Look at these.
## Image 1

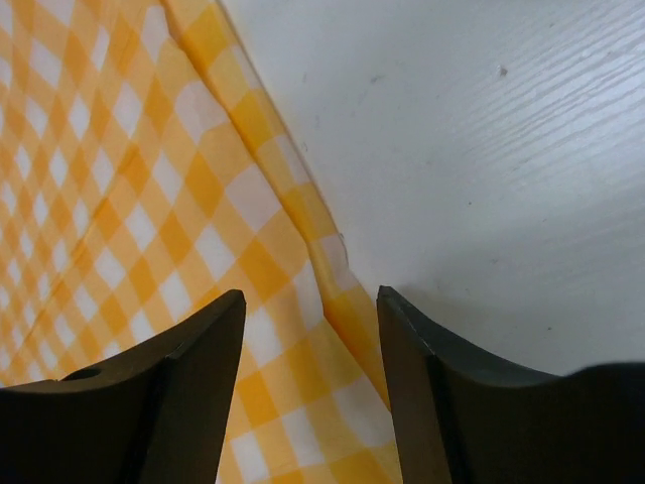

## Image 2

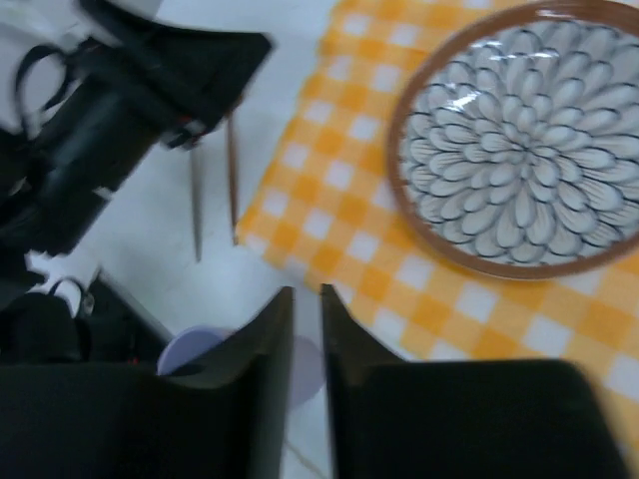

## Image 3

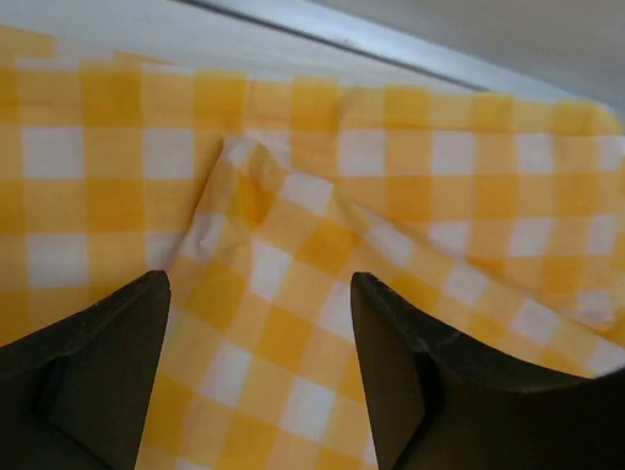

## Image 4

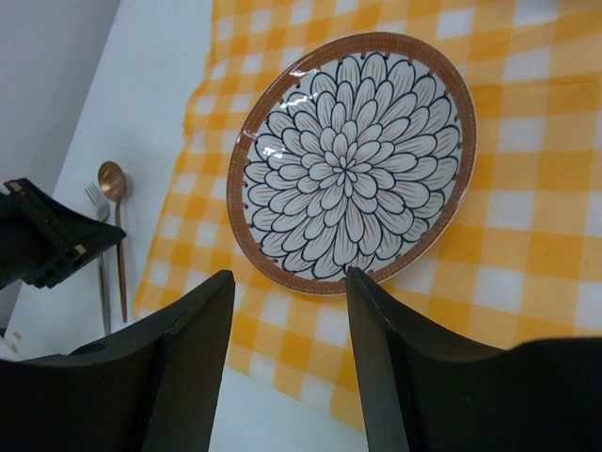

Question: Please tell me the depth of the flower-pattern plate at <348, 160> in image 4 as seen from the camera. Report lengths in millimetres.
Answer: around 300 mm

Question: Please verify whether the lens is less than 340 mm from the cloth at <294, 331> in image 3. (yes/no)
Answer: yes

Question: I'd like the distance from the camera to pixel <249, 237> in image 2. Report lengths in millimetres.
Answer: around 409 mm

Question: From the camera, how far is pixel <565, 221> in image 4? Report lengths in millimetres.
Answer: around 213 mm

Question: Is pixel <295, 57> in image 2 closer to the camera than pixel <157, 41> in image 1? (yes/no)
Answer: no

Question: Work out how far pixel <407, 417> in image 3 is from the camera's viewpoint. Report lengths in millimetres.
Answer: around 88 mm

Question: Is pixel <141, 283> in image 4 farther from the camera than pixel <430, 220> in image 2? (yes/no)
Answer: yes

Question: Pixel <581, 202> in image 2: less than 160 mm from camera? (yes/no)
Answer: no

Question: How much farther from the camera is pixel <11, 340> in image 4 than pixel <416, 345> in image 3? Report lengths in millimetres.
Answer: 478 mm

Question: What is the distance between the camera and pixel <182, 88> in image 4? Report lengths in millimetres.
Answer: around 474 mm

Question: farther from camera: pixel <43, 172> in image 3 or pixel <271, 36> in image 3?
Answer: pixel <271, 36> in image 3

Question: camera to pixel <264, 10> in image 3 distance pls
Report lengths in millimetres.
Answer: around 256 mm

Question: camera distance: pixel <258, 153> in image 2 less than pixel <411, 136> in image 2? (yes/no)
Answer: no

